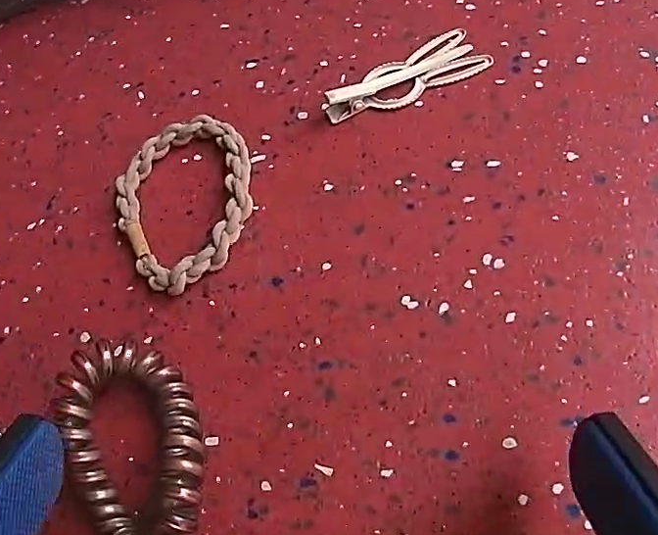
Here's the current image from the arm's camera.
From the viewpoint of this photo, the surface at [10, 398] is 17 cm away.
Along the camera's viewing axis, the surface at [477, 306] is 15 cm out.
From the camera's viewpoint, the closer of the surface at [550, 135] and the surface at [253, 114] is the surface at [550, 135].
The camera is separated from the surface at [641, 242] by 14 cm.
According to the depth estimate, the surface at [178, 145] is 19 cm from the camera.
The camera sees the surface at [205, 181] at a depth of 19 cm.
